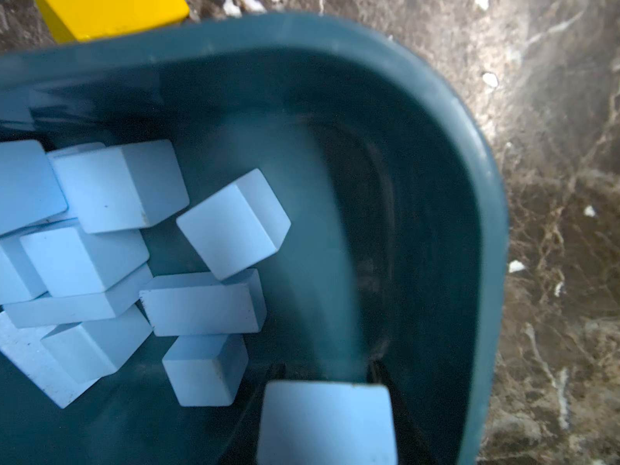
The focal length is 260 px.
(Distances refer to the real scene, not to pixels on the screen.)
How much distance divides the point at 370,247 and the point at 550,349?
117mm

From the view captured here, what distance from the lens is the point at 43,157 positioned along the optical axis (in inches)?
4.42

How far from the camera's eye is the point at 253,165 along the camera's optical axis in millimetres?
117

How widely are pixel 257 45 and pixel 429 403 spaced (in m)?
0.12

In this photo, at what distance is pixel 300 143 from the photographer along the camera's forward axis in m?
0.11

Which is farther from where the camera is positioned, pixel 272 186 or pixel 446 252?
pixel 272 186

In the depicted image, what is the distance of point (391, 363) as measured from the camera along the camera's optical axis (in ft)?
0.45

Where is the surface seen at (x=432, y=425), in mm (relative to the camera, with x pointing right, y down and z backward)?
(46, 68, -98)

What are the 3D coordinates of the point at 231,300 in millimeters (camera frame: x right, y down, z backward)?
(-38, 31, -131)

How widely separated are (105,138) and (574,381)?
0.27 meters

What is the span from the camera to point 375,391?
0.206 feet

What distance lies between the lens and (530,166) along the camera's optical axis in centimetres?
10.9

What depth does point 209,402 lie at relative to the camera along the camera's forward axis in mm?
141

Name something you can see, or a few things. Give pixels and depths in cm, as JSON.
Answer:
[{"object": "tray", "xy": [486, 241], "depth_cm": 5.6}]

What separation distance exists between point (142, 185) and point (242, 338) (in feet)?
0.31

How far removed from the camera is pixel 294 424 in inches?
2.45

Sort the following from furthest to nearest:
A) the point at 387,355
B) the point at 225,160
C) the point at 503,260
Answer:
the point at 387,355
the point at 225,160
the point at 503,260

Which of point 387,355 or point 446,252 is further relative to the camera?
point 387,355
